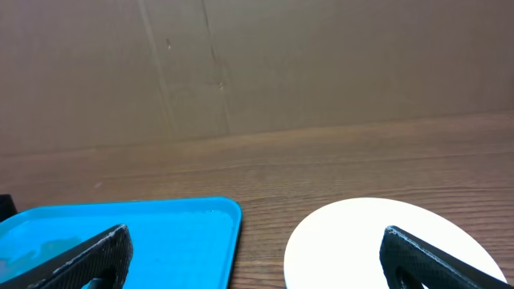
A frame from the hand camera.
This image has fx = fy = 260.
The white plate at pixel 331,258 is positioned to the gripper's right.
Aiming the end effector at the white plate at pixel 331,258 requires, in the camera image, a move down.
The axial distance from the jaws to the white plate at pixel 331,258 is 5.2 inches.
